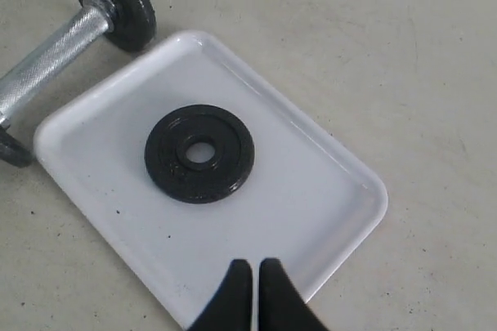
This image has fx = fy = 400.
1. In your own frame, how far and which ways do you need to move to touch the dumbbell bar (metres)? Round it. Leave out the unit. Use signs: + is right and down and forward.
(-0.11, -0.08, +0.28)
